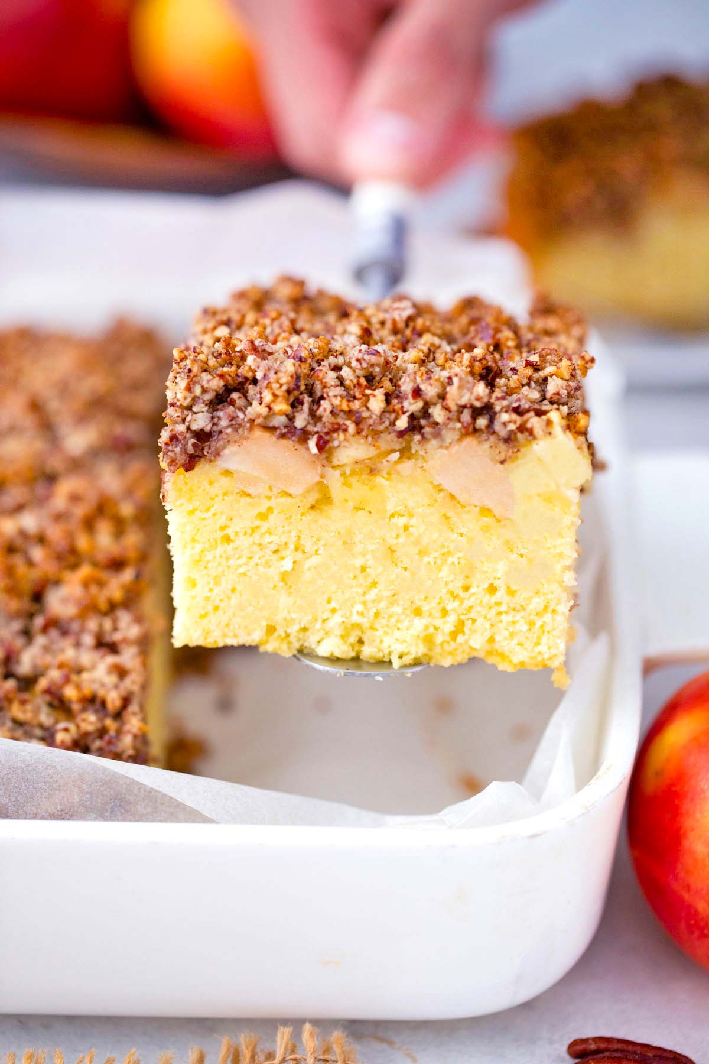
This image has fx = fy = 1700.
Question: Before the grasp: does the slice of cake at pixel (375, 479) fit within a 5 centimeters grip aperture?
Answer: No.

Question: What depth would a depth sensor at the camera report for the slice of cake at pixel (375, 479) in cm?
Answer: 26.4

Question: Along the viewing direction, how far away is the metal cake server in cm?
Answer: 35.8

